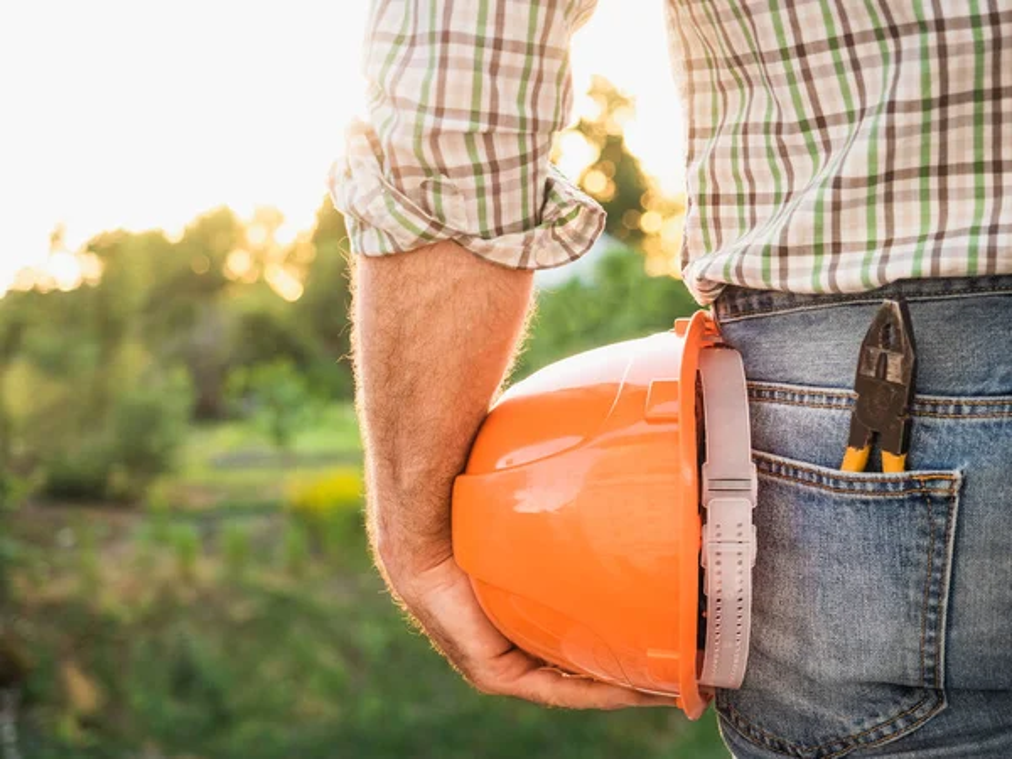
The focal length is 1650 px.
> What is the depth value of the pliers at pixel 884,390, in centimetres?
Along the camera's viewing axis, the pliers at pixel 884,390 is 91.0 centimetres out.
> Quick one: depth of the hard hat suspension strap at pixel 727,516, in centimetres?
The distance from the camera to the hard hat suspension strap at pixel 727,516 is 95.8 centimetres.
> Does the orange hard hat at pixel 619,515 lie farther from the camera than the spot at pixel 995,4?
Yes
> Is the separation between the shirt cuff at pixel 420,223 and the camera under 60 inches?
Yes
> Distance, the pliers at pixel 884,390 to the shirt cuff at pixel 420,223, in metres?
The distance of the pliers at pixel 884,390 from the shirt cuff at pixel 420,223 is about 0.279 metres.
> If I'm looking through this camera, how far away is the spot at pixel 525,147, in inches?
The camera is separated from the spot at pixel 525,147 by 37.7 inches.
